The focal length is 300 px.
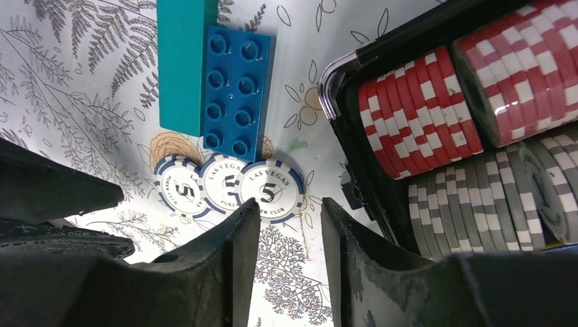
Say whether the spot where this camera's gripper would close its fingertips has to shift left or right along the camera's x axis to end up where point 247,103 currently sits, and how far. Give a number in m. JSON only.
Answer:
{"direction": "left", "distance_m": 0.021}

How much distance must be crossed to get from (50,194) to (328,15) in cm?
17.8

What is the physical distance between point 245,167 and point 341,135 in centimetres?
6.9

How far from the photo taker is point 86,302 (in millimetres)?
31

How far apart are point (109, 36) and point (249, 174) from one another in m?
0.111

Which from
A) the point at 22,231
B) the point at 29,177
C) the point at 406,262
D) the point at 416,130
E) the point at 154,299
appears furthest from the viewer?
the point at 29,177

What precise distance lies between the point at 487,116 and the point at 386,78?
34mm

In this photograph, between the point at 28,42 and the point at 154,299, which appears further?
the point at 28,42

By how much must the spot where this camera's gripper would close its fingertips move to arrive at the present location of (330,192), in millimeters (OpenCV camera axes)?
(22, -4, 14)

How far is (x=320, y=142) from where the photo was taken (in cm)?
15.4

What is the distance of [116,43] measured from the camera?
0.539ft

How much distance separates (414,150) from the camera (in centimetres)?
9.6

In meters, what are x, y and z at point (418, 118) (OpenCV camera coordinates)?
(0.040, -0.015, 0.092)

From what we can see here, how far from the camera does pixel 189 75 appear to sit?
0.478ft

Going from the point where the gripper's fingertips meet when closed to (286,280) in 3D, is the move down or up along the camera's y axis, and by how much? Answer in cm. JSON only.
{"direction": "down", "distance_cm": 5.8}

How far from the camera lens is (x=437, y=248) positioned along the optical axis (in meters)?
0.108

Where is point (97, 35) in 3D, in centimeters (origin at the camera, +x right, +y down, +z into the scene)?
(-11.0, -7.5, 16.6)

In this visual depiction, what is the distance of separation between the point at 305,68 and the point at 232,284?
103 mm

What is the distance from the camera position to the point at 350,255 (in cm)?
7.8

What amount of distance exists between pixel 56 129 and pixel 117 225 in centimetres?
8.0

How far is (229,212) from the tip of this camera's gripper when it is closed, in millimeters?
48

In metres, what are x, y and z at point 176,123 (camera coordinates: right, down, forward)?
(-0.062, -0.023, 0.158)

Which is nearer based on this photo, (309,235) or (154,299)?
(154,299)

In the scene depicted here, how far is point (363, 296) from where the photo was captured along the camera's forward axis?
0.060 meters

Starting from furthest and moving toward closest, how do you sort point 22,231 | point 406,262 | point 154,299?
point 22,231
point 406,262
point 154,299

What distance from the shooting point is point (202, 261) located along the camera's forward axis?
2.72 inches
